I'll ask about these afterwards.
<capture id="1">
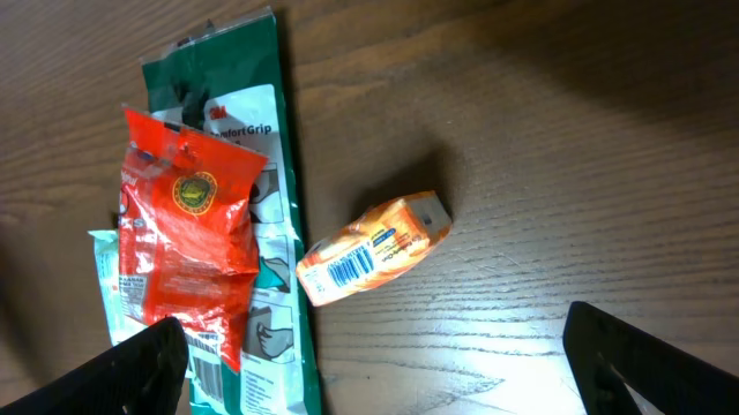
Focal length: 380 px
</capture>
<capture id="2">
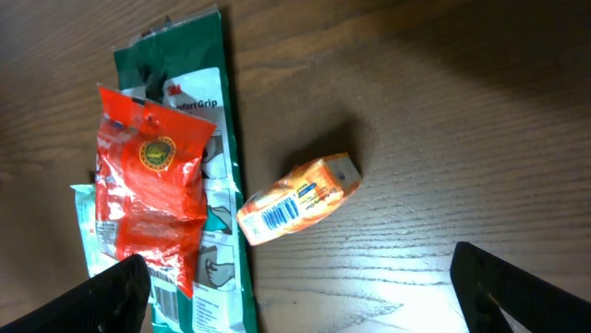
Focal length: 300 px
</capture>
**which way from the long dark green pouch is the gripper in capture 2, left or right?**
right

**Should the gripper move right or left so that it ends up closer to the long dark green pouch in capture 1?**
left

